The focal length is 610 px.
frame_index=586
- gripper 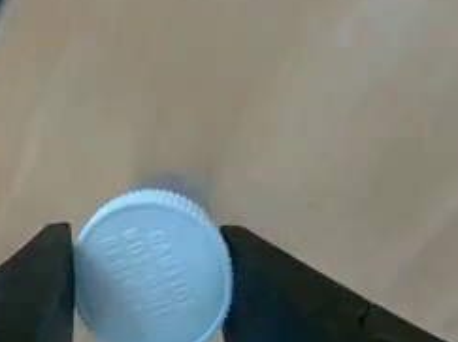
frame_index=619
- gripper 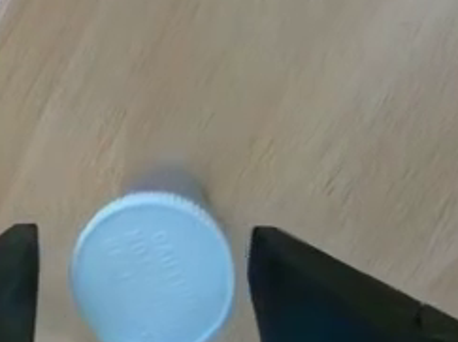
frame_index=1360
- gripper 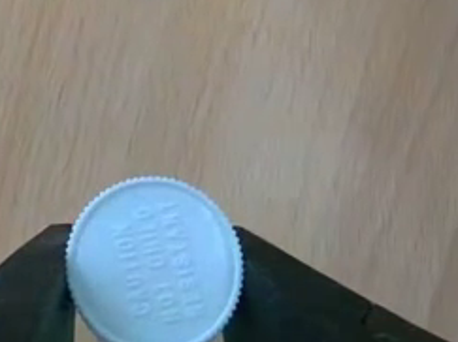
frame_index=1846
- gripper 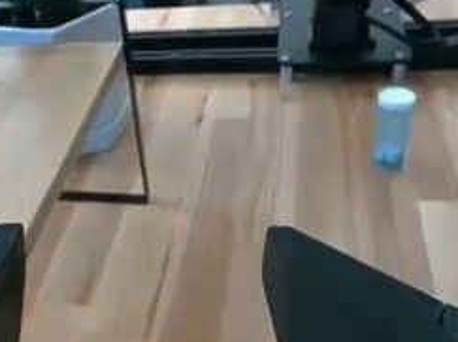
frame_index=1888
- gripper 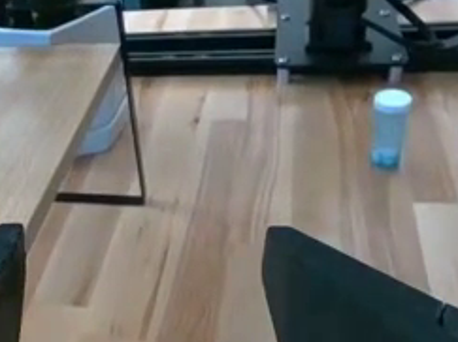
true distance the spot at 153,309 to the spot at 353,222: 165mm
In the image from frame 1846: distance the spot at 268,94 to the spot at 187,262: 242mm
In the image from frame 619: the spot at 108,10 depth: 146mm
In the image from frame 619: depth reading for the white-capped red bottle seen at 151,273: 94mm
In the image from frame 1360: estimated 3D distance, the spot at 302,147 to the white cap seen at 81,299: 89mm
